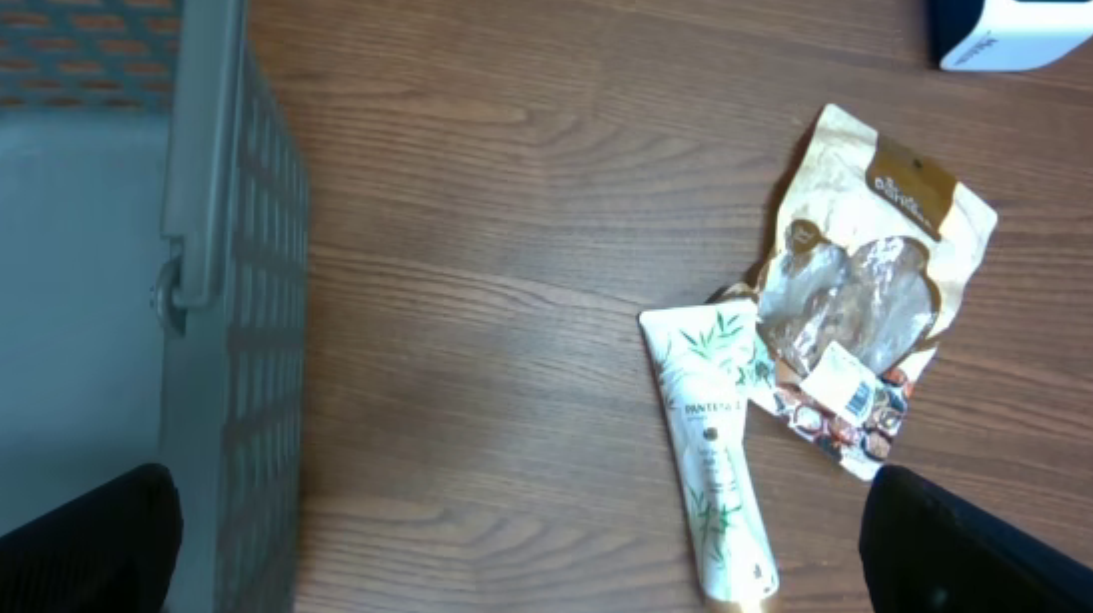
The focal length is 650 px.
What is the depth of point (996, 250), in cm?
48.1
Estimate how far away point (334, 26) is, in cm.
46.6
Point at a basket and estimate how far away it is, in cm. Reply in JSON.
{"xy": [88, 184], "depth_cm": 44.0}
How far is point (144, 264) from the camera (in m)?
0.437
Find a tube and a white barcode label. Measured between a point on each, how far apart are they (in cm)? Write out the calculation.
Tube: pixel (710, 354), depth: about 43.0 cm
White barcode label: pixel (842, 382), depth: about 43.3 cm
Difference in the image plane: about 9.2 cm
Depth difference = 43.3 - 43.0 = 0.3 cm
Total distance = sqrt(difference in the image plane^2 + depth difference^2) = sqrt(9.2^2 + 0.3^2) = 9.2 cm
